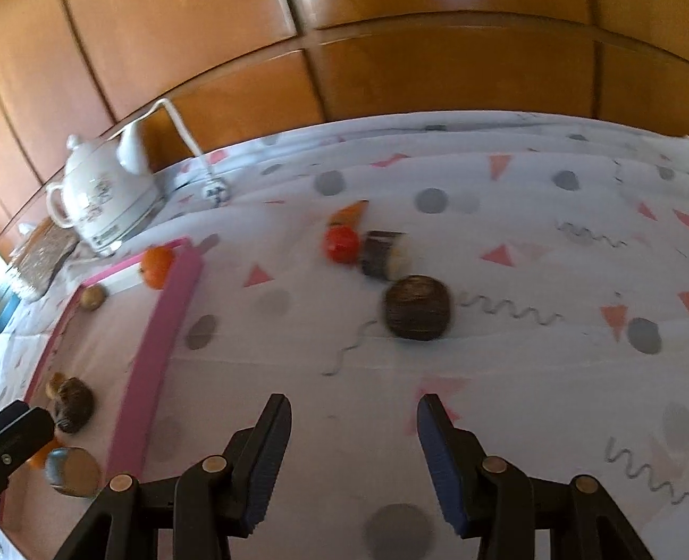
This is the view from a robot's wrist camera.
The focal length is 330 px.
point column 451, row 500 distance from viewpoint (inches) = 2.6
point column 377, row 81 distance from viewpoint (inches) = 14.7
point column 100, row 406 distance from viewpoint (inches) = 7.6
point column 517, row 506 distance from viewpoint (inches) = 2.1
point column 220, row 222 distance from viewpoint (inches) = 12.5
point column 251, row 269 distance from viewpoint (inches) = 10.3
